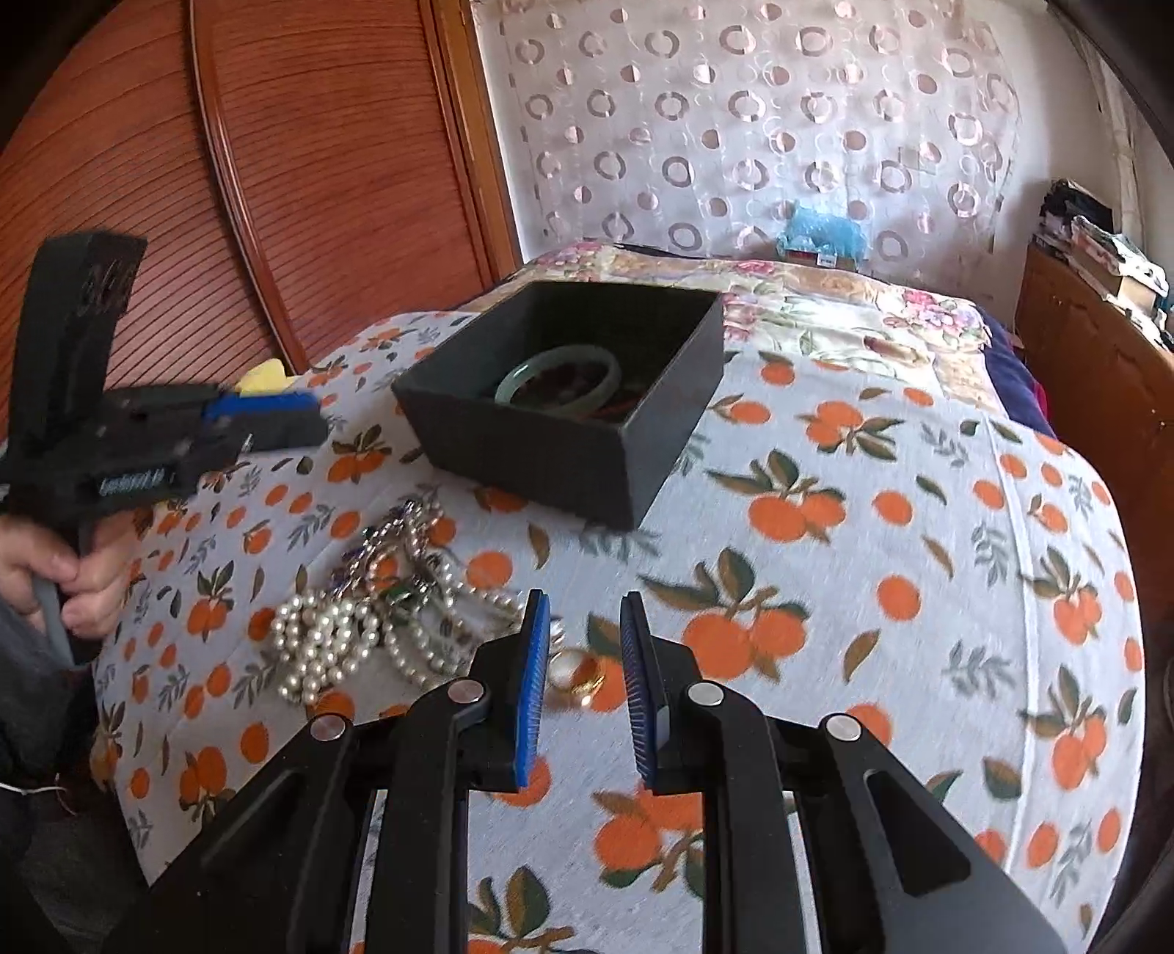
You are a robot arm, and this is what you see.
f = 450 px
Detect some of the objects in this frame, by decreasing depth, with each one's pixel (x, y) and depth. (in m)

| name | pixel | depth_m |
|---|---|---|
| blue plastic package | [808, 230] | 1.467 |
| floral blanket | [933, 343] | 0.786 |
| black box | [668, 341] | 0.242 |
| white pearl necklace | [430, 622] | 0.175 |
| gold ring | [577, 674] | 0.151 |

